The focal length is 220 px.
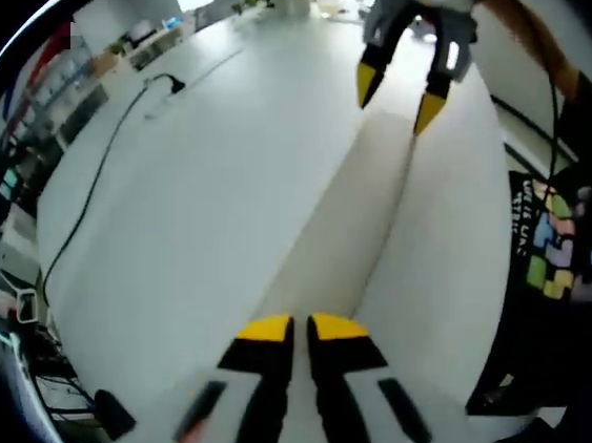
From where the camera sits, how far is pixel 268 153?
22.8 centimetres

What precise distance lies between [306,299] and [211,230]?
0.390ft

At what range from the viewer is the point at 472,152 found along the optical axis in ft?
0.637

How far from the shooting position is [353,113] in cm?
24.1

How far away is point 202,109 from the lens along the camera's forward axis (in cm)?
29.9

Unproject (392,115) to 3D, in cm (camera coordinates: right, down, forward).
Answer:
(11.3, -12.4, 21.9)

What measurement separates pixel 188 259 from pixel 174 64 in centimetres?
68.4

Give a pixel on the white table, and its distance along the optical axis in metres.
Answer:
(191,212), 0.210 metres

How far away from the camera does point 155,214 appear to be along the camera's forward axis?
0.715ft

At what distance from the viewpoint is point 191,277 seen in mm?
179

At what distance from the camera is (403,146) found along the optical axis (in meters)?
0.198

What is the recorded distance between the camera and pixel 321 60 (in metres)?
0.324

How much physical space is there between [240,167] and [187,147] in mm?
102

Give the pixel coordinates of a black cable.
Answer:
[92, 195]

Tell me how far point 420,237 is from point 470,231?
2.29 inches

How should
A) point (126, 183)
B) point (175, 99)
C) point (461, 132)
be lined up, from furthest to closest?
point (175, 99) → point (126, 183) → point (461, 132)

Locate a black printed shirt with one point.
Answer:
[554,253]

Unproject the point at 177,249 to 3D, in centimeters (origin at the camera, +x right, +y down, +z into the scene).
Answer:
(-11.7, 2.8, 19.4)

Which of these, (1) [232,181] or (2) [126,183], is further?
(2) [126,183]

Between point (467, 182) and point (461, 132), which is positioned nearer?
point (467, 182)
